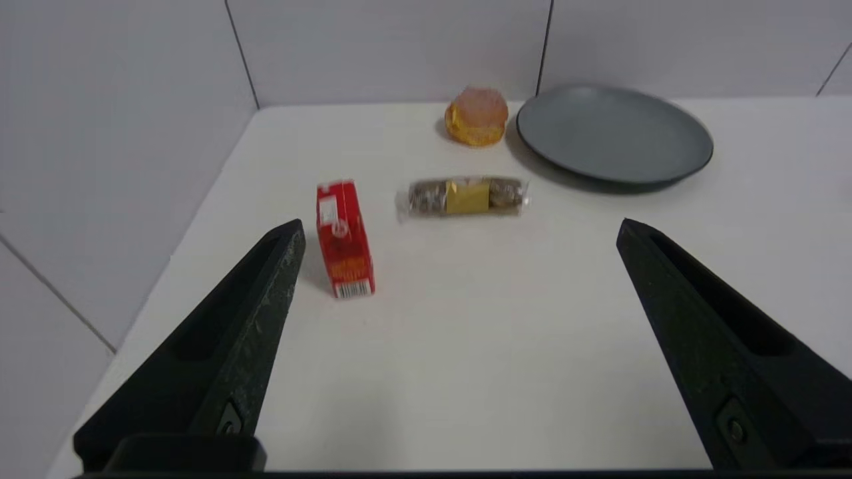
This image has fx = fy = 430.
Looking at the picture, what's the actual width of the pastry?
approx. 75 mm
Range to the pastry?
approx. 500 mm
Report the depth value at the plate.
approx. 533 mm
